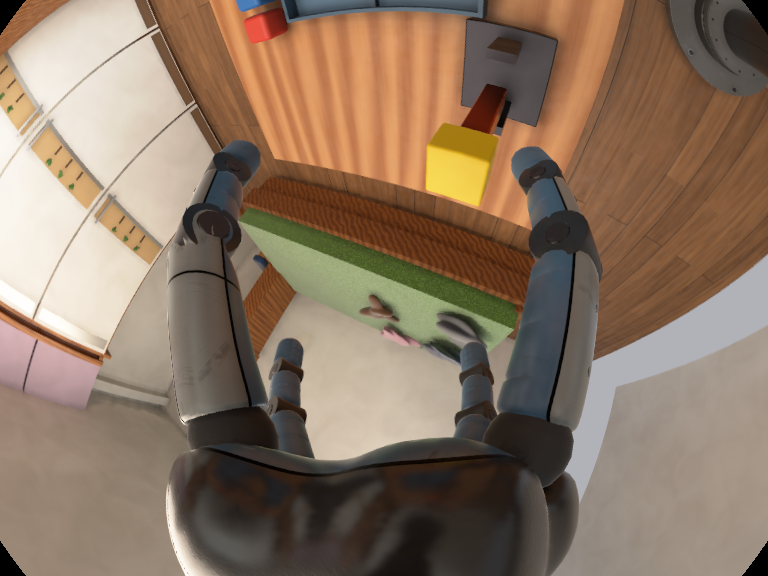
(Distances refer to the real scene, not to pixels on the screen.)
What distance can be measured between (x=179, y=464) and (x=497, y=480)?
0.047 metres

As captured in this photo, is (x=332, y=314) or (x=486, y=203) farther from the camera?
(x=332, y=314)

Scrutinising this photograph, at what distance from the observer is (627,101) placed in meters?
0.551

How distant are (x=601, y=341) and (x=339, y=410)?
2.546 metres

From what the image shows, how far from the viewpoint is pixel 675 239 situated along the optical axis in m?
0.812

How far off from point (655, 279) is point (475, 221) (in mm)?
1210

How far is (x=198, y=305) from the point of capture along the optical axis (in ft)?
0.154

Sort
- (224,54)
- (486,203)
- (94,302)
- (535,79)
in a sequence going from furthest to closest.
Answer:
(94,302) → (224,54) → (486,203) → (535,79)

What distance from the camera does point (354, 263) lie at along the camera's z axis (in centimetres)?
162.0

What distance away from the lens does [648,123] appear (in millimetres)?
554

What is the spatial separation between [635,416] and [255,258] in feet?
14.431

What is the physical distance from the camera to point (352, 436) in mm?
2415

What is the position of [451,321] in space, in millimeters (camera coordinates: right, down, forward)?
(385, 191, 1541)

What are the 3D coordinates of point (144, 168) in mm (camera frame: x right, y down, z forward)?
(-1778, -887, 1374)

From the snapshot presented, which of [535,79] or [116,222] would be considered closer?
[535,79]

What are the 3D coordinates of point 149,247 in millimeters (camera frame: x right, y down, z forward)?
(-1900, -328, 1664)

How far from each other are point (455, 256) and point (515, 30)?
1.368 metres

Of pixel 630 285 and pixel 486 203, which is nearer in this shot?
pixel 486 203

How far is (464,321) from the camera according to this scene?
5.142 feet

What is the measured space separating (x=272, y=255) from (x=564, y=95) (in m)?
2.338

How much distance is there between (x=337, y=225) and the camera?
1688 millimetres

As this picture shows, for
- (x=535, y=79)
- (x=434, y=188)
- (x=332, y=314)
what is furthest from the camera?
(x=332, y=314)

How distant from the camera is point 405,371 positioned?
266.7 centimetres
